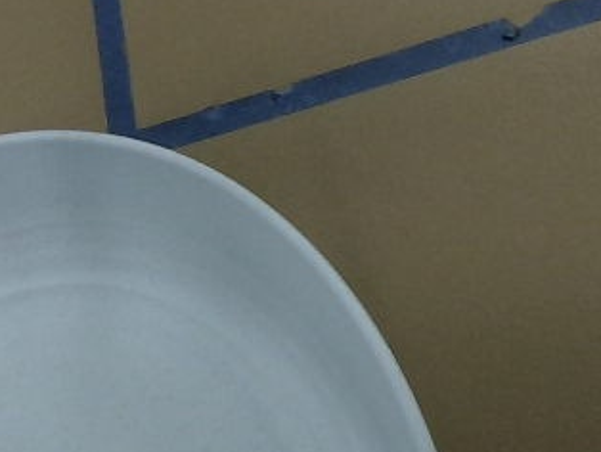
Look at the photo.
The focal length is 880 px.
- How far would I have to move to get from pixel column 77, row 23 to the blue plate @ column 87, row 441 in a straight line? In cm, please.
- 15.4 cm
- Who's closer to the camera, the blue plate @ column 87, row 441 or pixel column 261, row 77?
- the blue plate @ column 87, row 441
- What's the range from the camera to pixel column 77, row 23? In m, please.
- 0.317 m
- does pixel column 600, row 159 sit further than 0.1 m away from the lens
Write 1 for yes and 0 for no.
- 1
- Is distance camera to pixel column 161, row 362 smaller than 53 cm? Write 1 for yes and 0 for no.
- 1
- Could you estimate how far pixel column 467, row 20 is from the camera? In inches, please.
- 10.5 in
